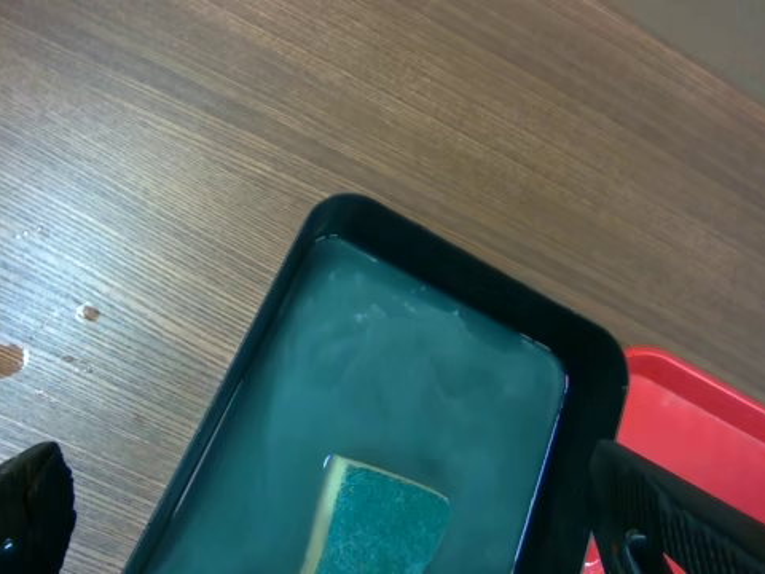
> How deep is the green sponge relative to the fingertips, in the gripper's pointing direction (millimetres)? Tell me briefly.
91 mm forward.
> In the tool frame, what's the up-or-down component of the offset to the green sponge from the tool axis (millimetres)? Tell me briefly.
120 mm down in the tool frame.
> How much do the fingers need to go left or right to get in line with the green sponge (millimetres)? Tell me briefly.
Probably 25 mm to the right.
